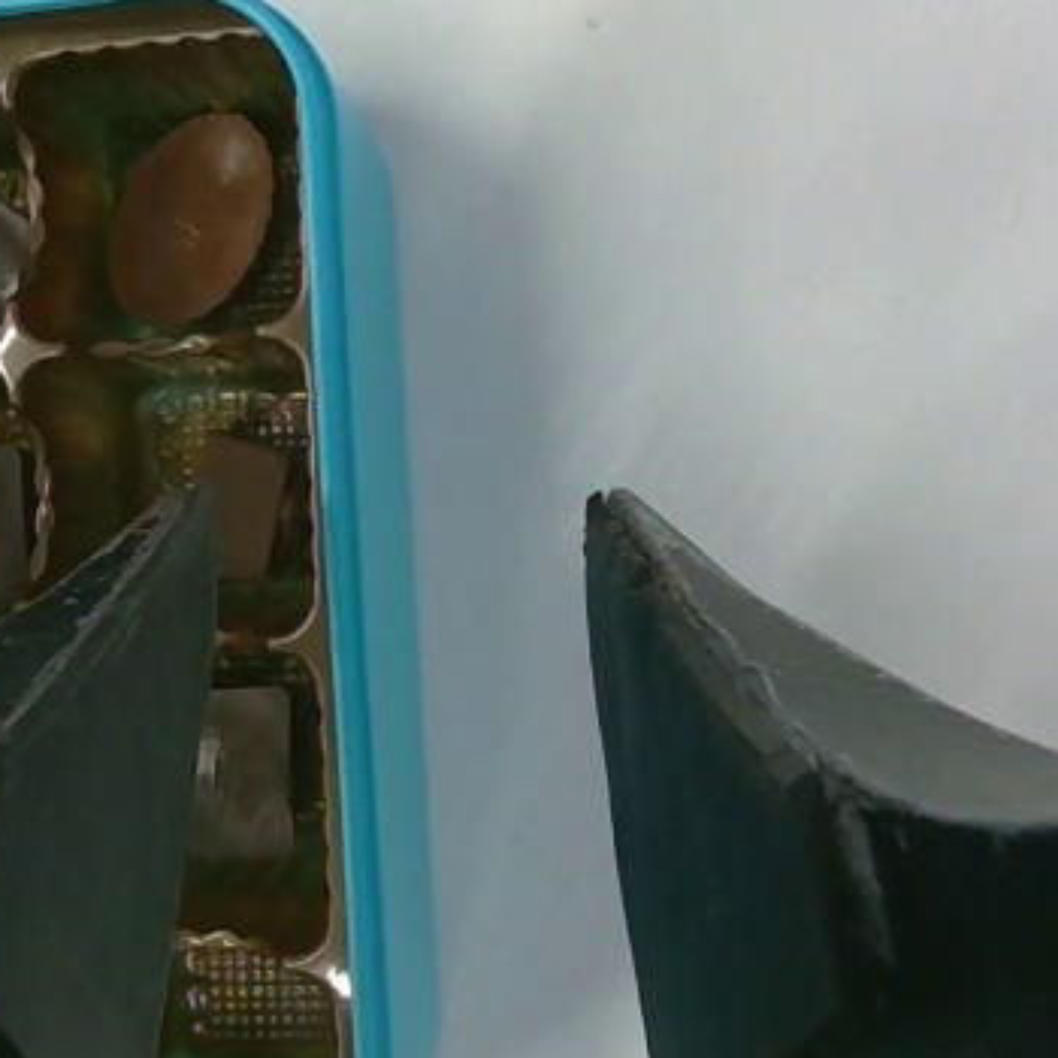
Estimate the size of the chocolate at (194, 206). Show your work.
Physical size ≈ 3.5 cm
Opposite edges: (159, 328), (221, 113)
Apparent size = sqrt((221 - 159)^2 + (328 - 113)^2) = 224 px
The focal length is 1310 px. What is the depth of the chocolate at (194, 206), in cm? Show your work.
Depth = focal length * physical size / apparent size = 1310 * 3.5 / 224 = 20.5 cm
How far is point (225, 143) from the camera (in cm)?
20.3
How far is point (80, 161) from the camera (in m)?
0.207
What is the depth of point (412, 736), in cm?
21.3
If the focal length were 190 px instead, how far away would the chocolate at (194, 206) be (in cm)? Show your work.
Depth = focal length * physical size / apparent size = 190 * 3.5 / 224 = 3.0 cm
